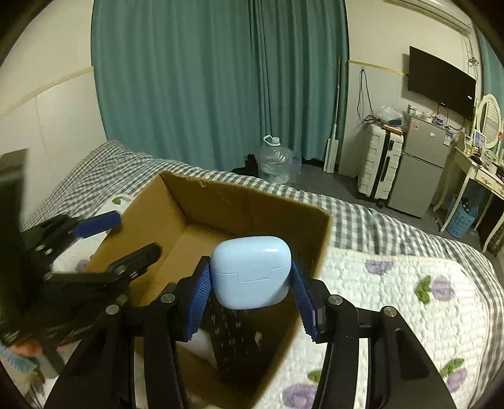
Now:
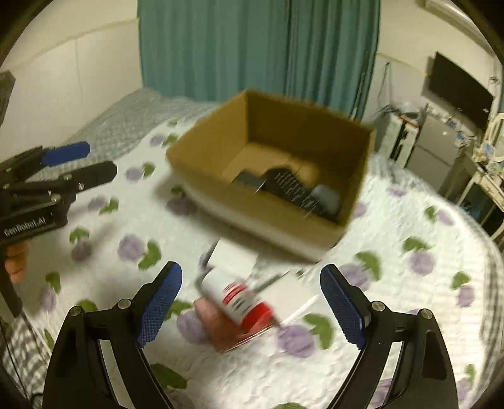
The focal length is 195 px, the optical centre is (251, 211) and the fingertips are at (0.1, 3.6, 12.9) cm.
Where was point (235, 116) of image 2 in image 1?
[158, 203]
